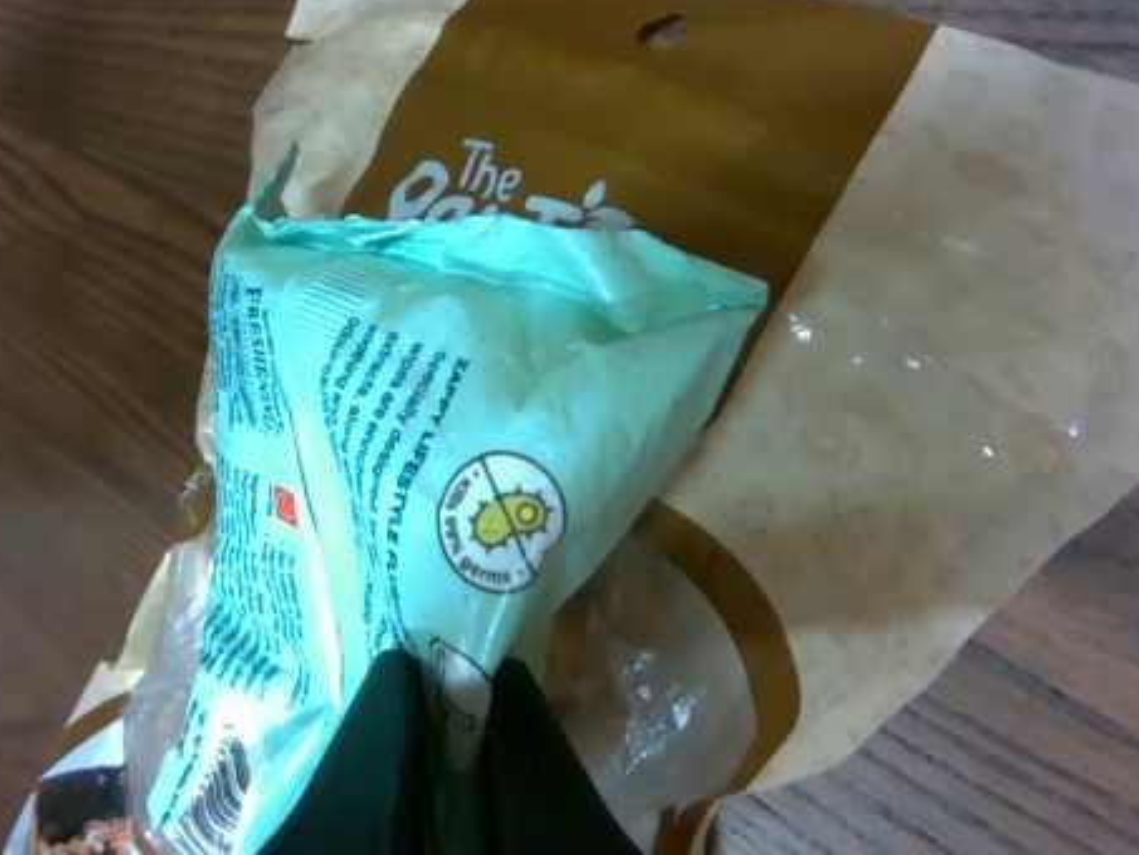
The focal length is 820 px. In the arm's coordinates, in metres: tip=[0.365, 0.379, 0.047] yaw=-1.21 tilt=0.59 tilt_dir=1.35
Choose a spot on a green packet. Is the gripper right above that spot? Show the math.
Green packet: pixel (471, 365)
Where the gripper would land: (476, 698)
Error right in the image ≈ 0.002 m
Error up in the image ≈ 0.039 m
Image right, in the arm's axes = (cos(yaw), sin(yaw)) = (cos(-1.21), sin(-1.21)) = (0.353, -0.936)
Image up, in the arm's axes = (-sin(yaw), cos(yaw)) = (0.936, 0.353)
Move = error right * image right + error up * image up = 0.002 * (0.353, -0.936) + 0.039 * (0.936, 0.353) = (0.037, 0.012) m
Target = tip + move = (0.365, 0.379) + (0.037, 0.012) = (0.402, 0.391) m
Distance to move = sqrt(0.037^2 + 0.012^2) = 0.039 m
Lined up (within 0.02 m)? 0.039 >= 0.02, so no
